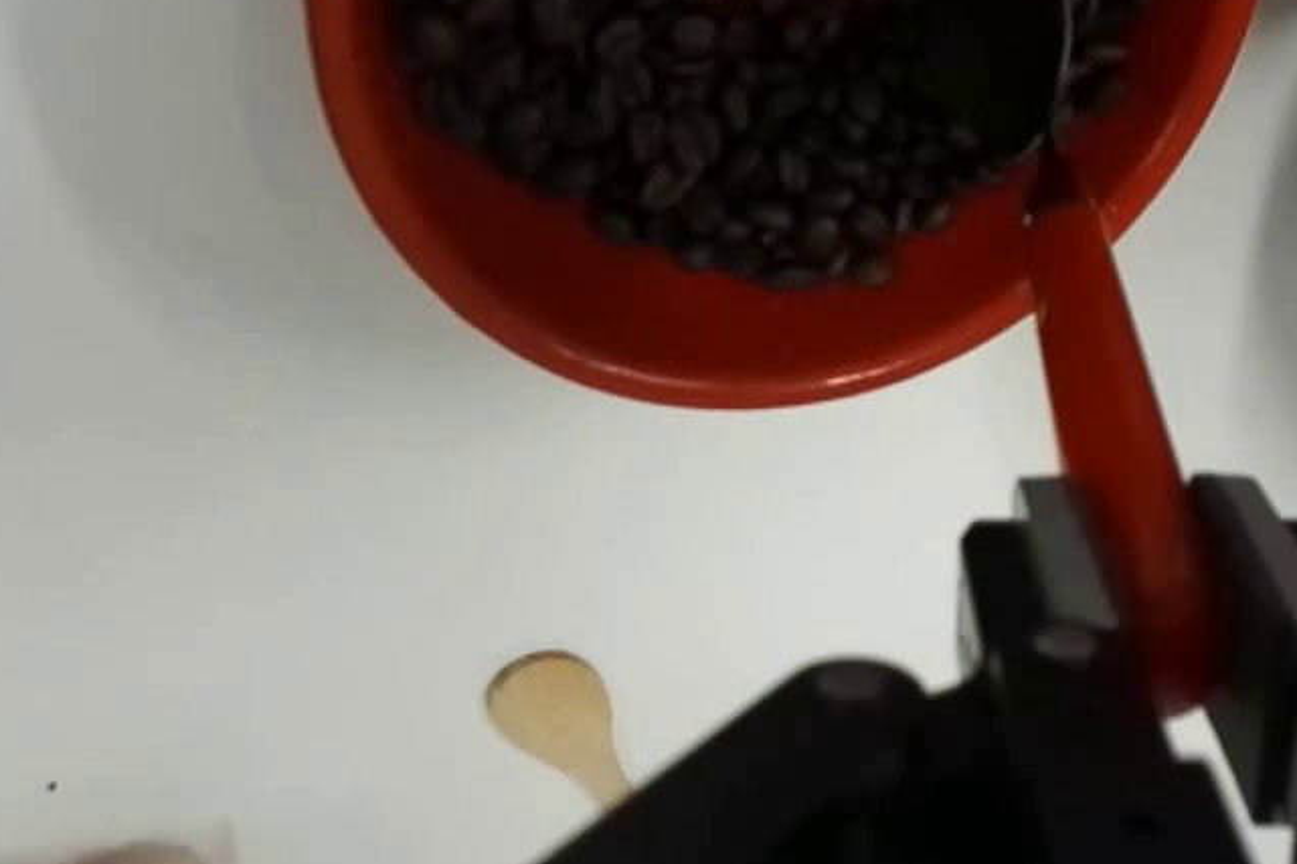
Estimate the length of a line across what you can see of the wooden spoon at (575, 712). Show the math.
Real size ≈ 2.9 cm
Edge pixels: (540, 761), (602, 676)
Size in the image = √((602 - 540)² + (761 - 676)²) = 105 px
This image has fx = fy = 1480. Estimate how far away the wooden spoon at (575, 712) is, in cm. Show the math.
Distance from the camera = focal length · real size / size in the image = 1480 · 2.9 / 105 = 40.9 cm
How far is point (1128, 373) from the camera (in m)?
0.177
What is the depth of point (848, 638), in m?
0.415
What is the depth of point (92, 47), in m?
0.259
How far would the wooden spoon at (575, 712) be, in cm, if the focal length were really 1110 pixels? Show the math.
Distance from the camera = focal length · real size / size in the image = 1110 · 2.9 / 105 = 30.7 cm
